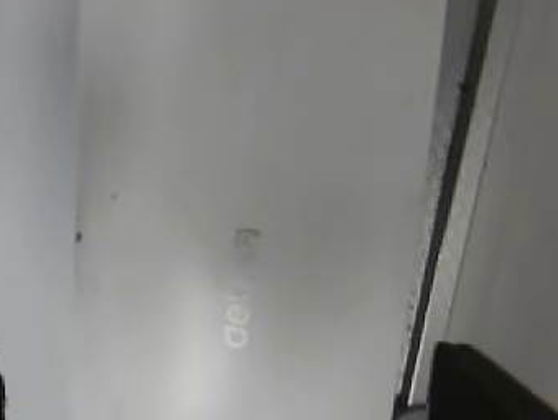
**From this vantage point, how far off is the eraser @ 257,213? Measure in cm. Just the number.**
15.5

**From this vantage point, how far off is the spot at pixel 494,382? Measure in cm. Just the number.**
10.6

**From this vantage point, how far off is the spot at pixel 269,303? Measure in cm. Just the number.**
16.0

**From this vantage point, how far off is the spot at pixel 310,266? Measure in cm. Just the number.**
15.8

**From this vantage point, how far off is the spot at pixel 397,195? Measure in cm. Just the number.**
15.5

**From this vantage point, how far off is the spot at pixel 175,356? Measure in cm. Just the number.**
16.2

